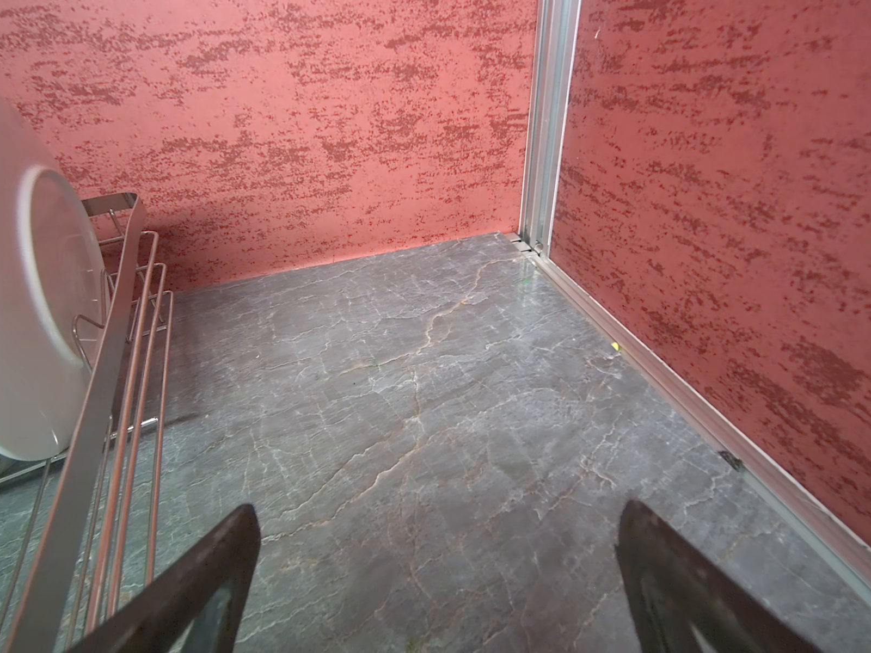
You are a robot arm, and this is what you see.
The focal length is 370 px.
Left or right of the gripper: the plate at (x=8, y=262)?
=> left
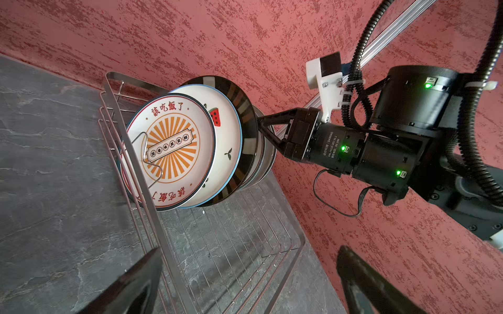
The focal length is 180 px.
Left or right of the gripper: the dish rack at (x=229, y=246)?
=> left
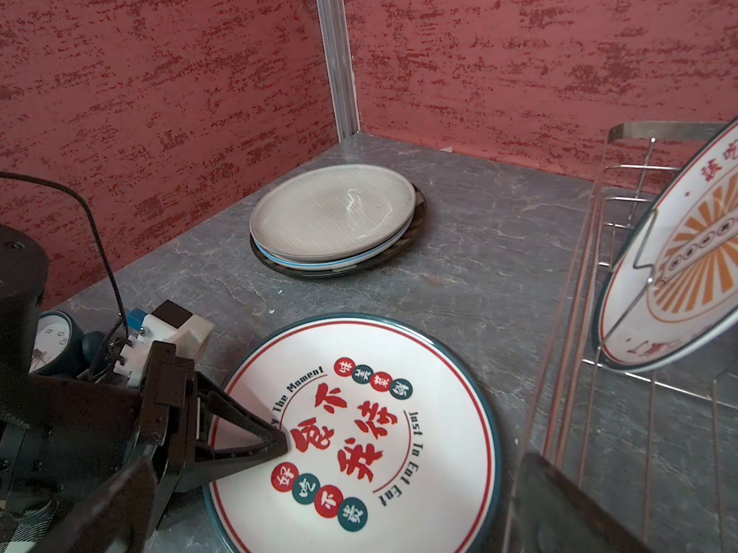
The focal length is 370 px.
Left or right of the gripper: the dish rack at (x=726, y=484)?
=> right
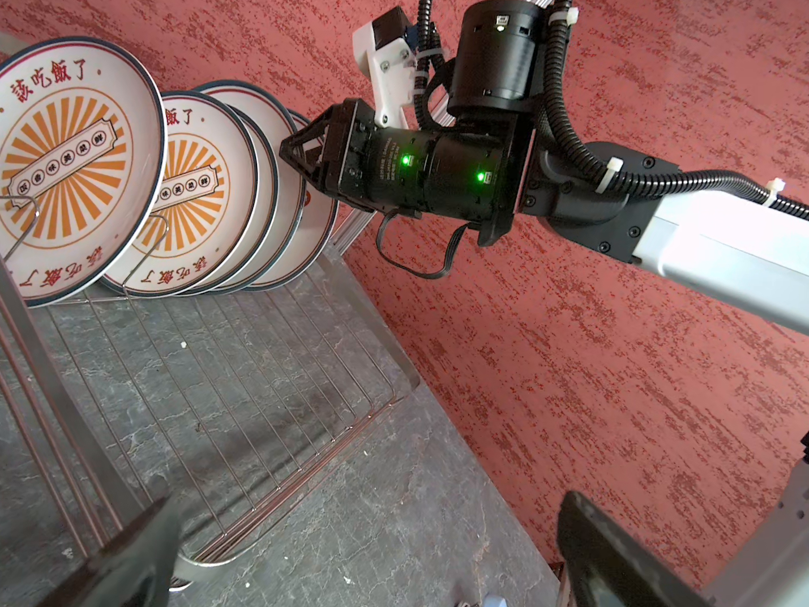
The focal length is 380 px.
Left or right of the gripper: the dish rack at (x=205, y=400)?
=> left
